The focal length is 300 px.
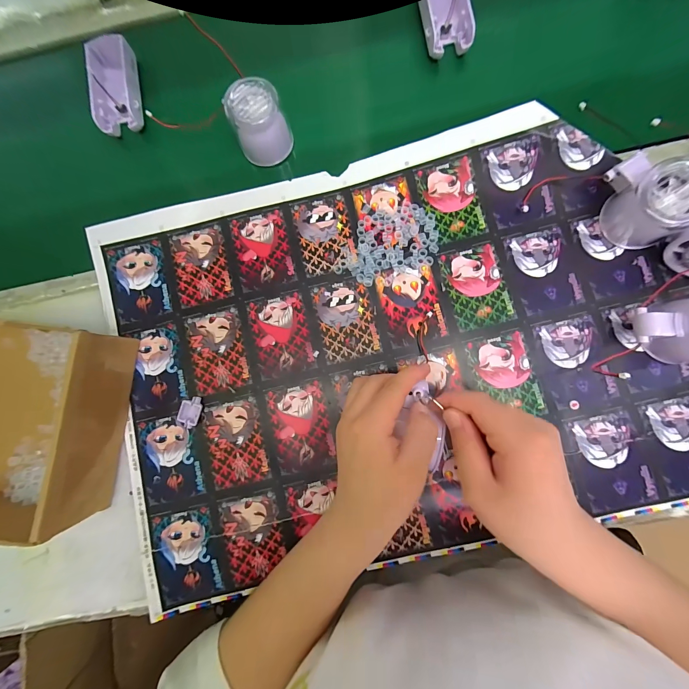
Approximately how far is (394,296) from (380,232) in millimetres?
68

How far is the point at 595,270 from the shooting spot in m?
0.295

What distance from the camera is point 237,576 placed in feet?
0.935

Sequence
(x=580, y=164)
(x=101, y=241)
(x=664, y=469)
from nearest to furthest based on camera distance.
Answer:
(x=664, y=469), (x=580, y=164), (x=101, y=241)

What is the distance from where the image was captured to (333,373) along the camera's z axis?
301 mm

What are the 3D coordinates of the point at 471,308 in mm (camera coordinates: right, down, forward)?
(125, -35, 297)

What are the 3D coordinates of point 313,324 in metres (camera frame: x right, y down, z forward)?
(-0.031, -0.020, 0.306)

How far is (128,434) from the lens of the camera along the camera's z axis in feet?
1.001

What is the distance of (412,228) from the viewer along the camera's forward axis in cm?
30.8

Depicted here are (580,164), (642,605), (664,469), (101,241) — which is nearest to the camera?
(642,605)

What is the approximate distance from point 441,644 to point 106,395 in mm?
327

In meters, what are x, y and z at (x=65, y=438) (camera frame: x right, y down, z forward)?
(-0.223, 0.075, 0.241)

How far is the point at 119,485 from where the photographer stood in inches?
11.75

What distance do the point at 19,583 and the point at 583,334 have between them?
603mm

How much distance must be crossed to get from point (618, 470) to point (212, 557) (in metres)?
0.379

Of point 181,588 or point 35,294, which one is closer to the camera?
point 181,588

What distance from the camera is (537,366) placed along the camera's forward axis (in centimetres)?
28.6

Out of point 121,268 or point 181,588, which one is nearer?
point 181,588

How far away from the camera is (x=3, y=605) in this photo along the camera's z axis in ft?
0.984

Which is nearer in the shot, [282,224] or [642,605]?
[642,605]

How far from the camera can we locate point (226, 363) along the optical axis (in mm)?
304

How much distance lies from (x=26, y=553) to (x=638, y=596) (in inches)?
20.65

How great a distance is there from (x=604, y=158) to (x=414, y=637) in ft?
1.429
